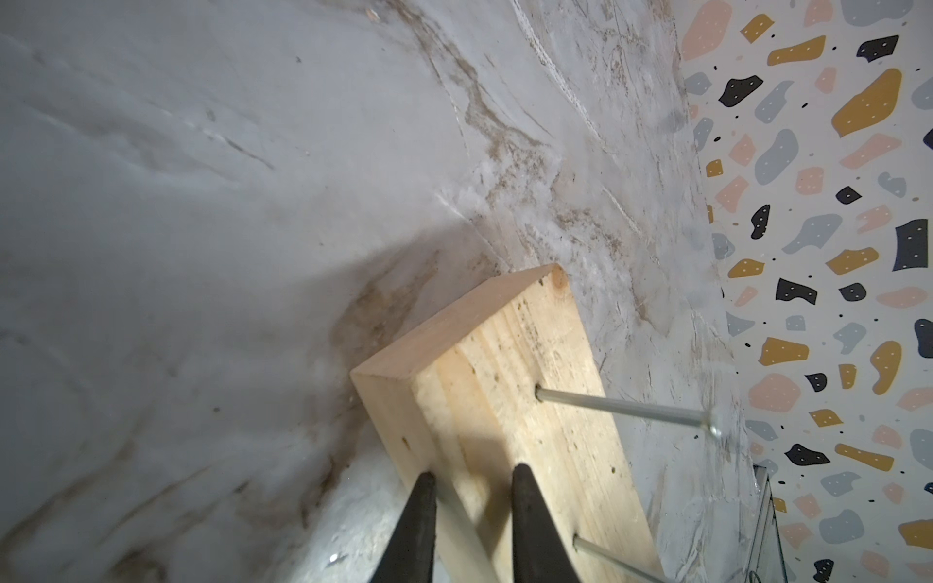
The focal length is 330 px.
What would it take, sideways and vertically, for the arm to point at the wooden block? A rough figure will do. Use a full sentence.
In the plane perpendicular to the gripper's axis, the tool must move to align with the wooden block by 0 in to the right and 1 in up.

